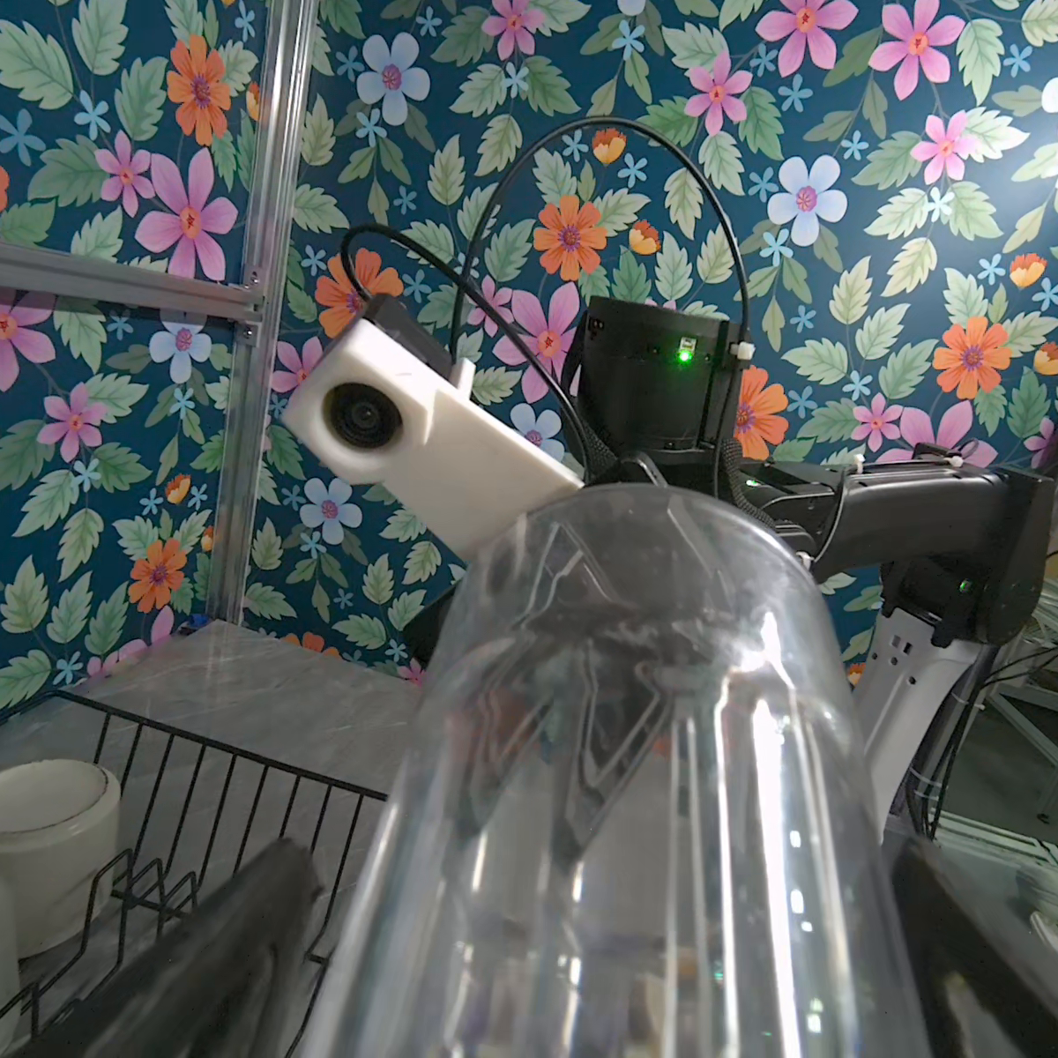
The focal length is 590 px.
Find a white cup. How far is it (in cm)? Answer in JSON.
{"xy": [41, 817], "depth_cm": 38.1}
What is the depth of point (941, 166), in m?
0.679
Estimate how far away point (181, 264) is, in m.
0.632
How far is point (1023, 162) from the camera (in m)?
0.670
